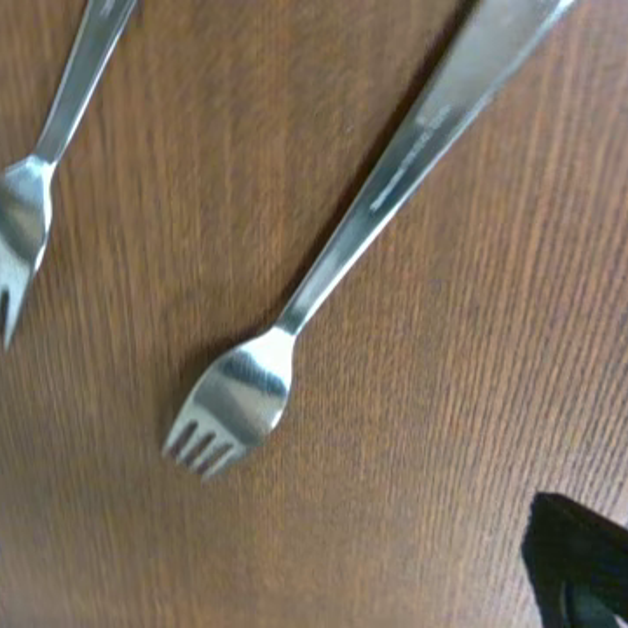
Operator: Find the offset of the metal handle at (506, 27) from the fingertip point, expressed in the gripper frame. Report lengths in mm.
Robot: 60 mm right; 77 mm up; 77 mm forward.
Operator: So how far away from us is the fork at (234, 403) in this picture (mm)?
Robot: ~179 mm.
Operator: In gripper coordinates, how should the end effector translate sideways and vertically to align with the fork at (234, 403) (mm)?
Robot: 6 mm left; 29 mm down.
